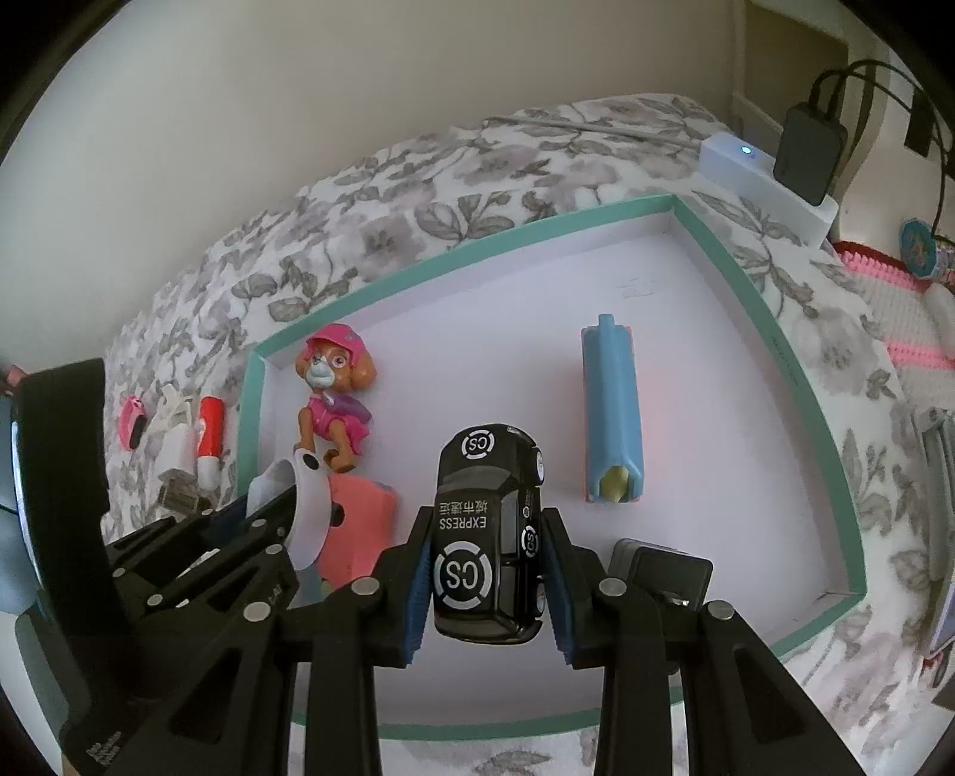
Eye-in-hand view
need width of the black toy car
A) 1.2 in
B) 2.1 in
A
What's the depth of the dark small box in this frame?
A) 11.8 in
B) 6.4 in
C) 1.9 in
D) 3.5 in
D
What is the depth value of the black toy car?
A) 7.1 in
B) 3.7 in
C) 13.6 in
B
